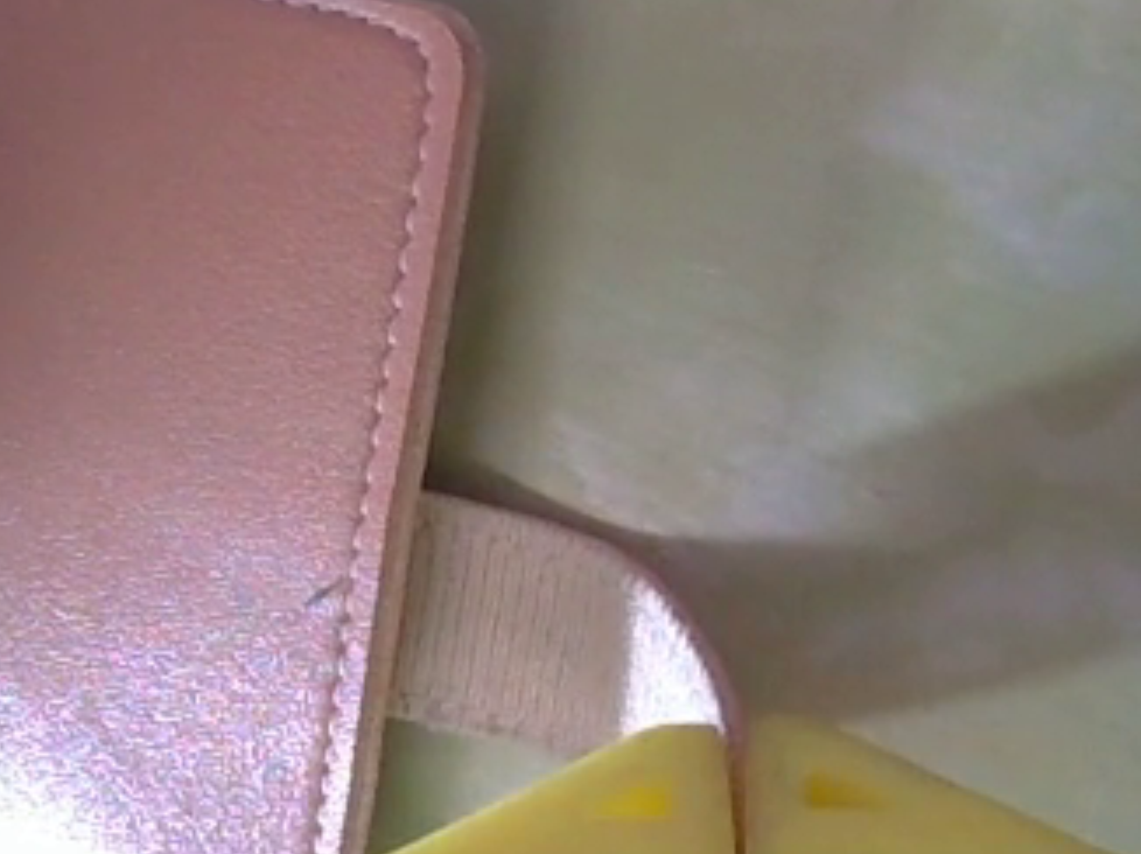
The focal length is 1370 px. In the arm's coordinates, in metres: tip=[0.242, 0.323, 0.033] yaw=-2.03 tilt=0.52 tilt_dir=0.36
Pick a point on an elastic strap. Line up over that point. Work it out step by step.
Elastic strap: pixel (516, 624)
Going straight down, the gripper lands at: (826, 684)
Error right in the picture ≈ -0.027 m
Error up in the picture ≈ 0.003 m
Picture right, in the arm's axes = (cos(yaw), sin(yaw)) = (cos(-2.03), sin(-2.03)) = (-0.443, -0.896)
Picture up, in the arm's axes = (-sin(yaw), cos(yaw)) = (0.896, -0.443)
Move = error right * picture right + error up * picture up = -0.027 * (-0.443, -0.896) + 0.003 * (0.896, -0.443) = (0.015, 0.023) m
New position = tip + move = (0.242, 0.323) + (0.015, 0.023) = (0.257, 0.346) m
Distance to move = sqrt(0.015^2 + 0.023^2) = 0.027 m
Lined up before moving (within 0.02 m)? 0.027 >= 0.02, so no
